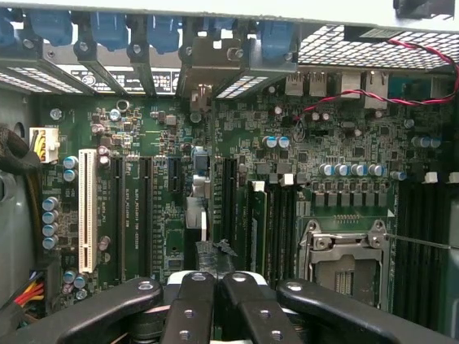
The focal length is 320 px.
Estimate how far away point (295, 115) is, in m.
0.242
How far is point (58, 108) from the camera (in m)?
0.228
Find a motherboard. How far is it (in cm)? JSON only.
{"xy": [288, 191], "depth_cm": 24.1}
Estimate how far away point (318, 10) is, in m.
0.089
